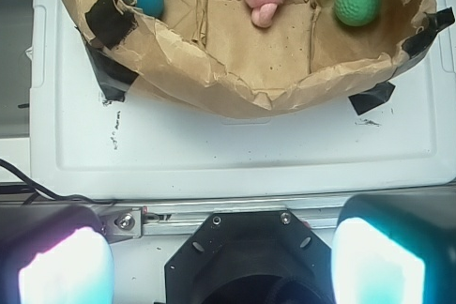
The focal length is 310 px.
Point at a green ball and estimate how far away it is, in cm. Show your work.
Position in the image: (357, 7)
Opposite edges: (335, 3), (380, 3)
Apparent size = 380 - 335 = 45 px
Physical size: about 3.9 cm
Depth = focal length * physical size / apparent size = 310 * 3.9 / 45 = 26.9 cm
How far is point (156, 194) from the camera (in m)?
0.288
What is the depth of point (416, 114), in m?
0.289
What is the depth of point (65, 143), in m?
0.296
